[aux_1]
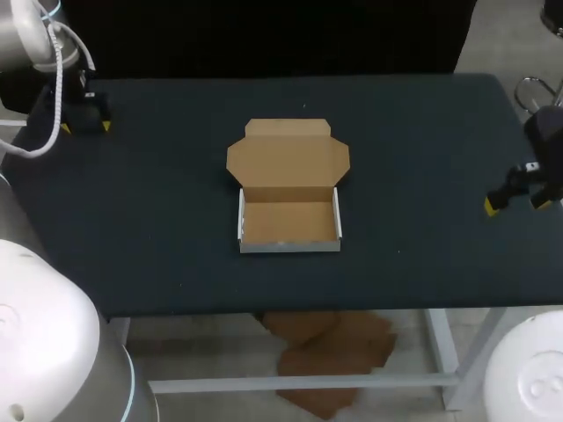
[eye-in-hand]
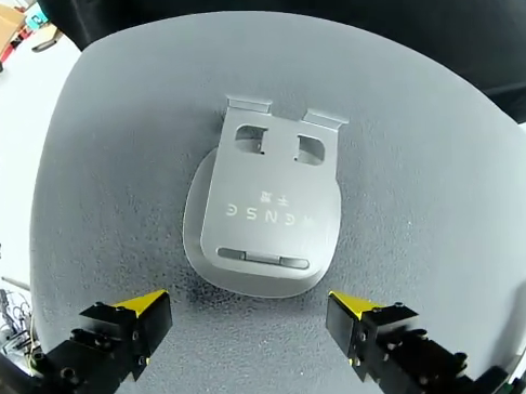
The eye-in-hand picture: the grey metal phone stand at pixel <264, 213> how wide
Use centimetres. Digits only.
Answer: 8.3
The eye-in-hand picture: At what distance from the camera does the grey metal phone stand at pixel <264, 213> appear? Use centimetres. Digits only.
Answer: 10.2
